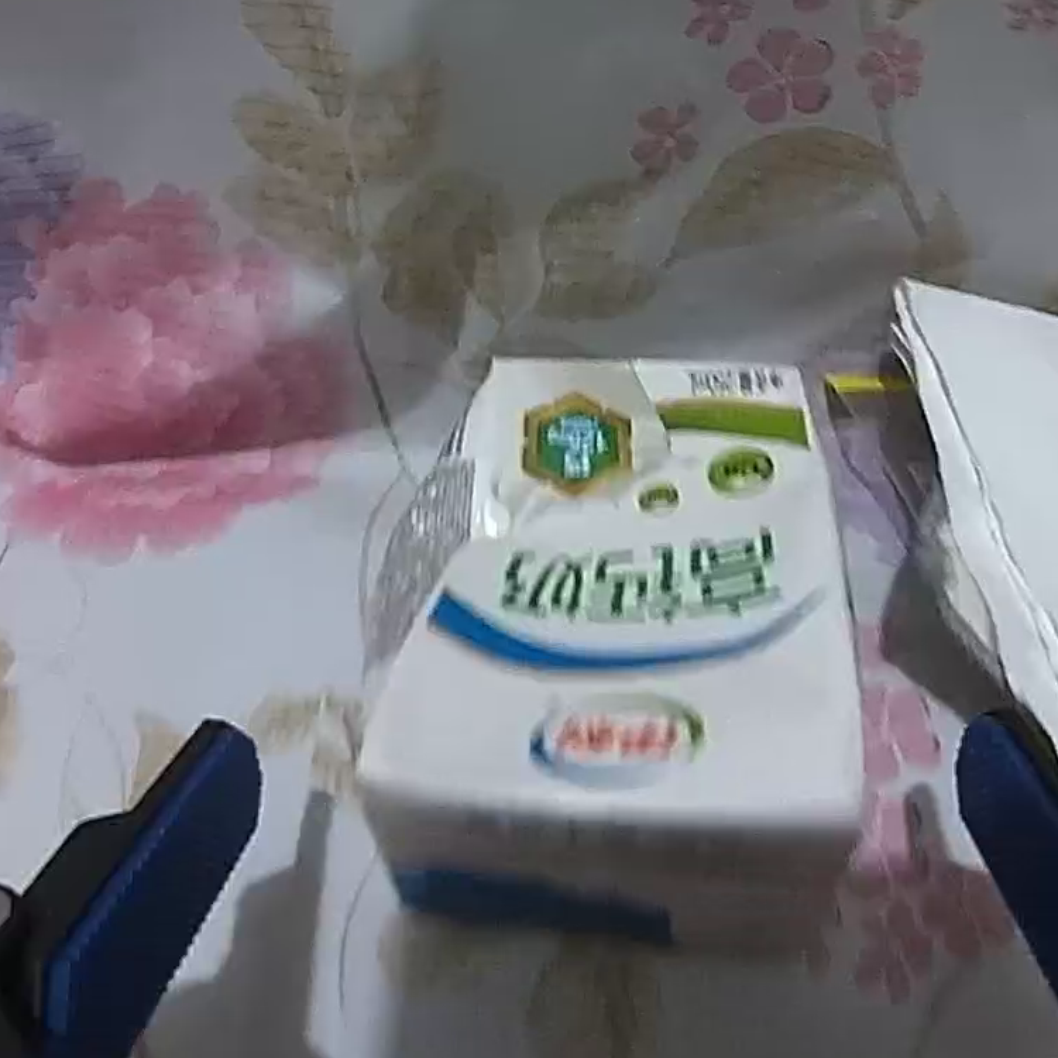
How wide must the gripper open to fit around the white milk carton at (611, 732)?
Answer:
About 6.2 cm
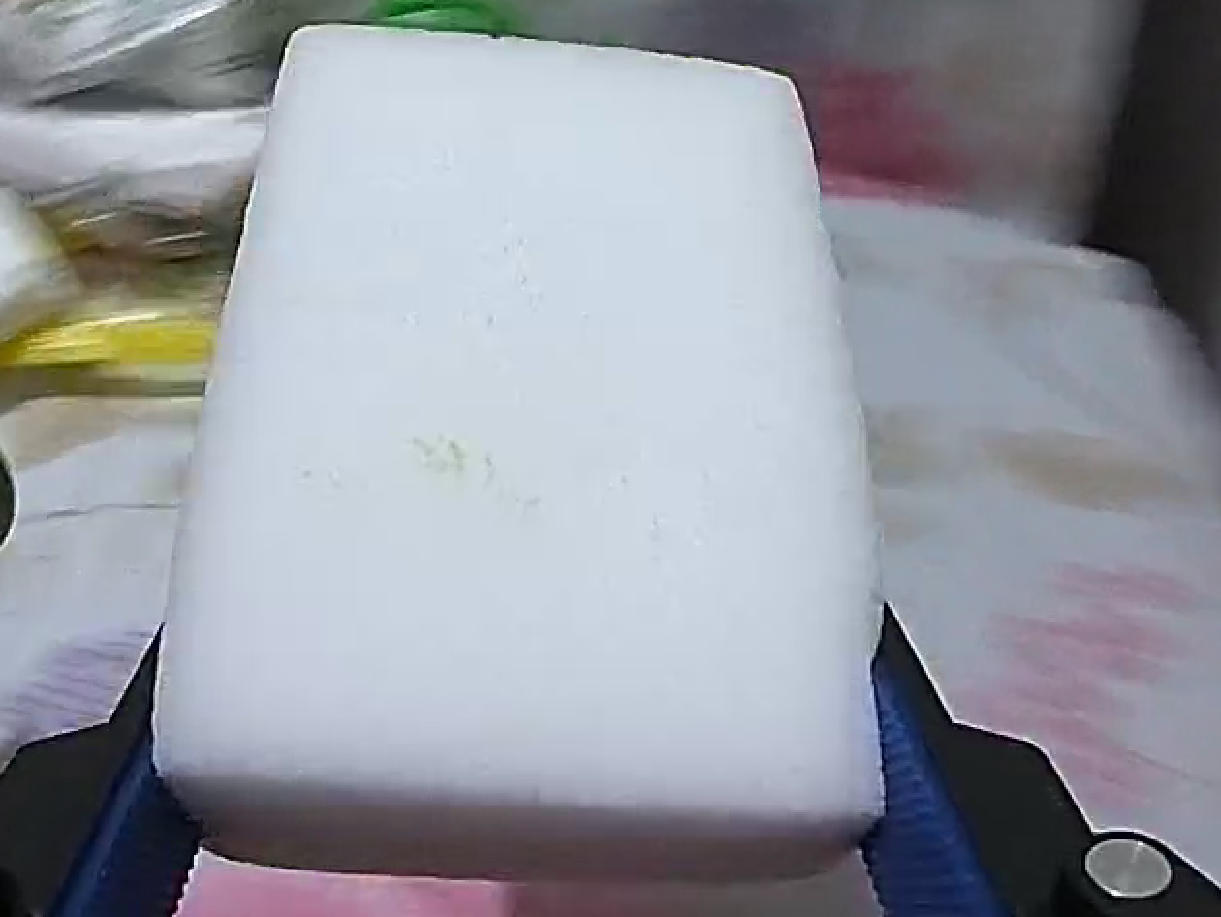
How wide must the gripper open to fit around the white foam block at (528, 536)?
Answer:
About 6.6 cm
